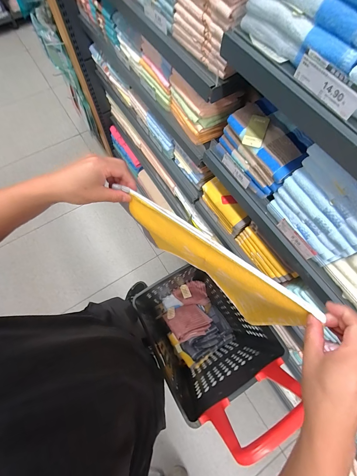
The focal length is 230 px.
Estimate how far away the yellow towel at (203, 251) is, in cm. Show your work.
Edge pixels: (113, 183), (323, 323)
Actual size ~ 55.7 cm
Size in the image = sqrt((323 - 113)**2 + (323 - 183)**2) = 252 px
Depth = focal length * actual size / size in the image = 230 * 55.7 / 252 = 50.8 cm
